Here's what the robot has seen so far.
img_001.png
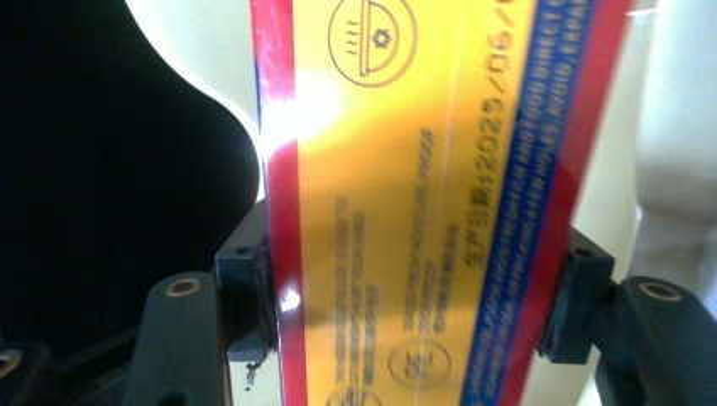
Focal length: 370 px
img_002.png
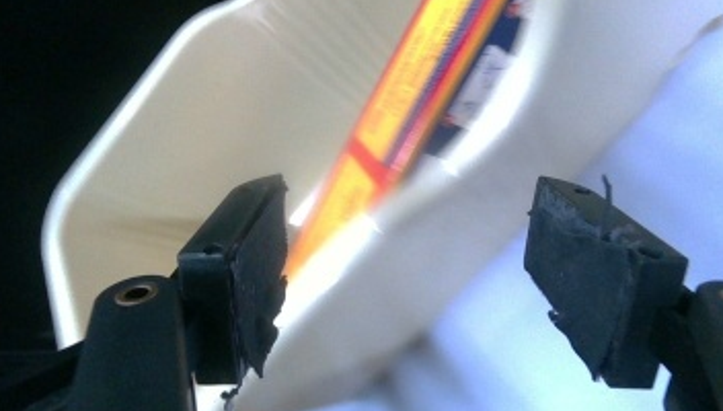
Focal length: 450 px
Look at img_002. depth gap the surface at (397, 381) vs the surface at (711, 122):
5.2 centimeters
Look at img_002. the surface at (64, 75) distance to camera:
70.6 centimeters
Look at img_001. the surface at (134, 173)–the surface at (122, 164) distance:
2.6 centimeters
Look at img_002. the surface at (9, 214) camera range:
78.3 centimeters
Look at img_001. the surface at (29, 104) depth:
64.5 centimeters
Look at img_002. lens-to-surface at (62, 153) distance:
76.2 centimeters
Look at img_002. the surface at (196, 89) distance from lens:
24.5 centimeters
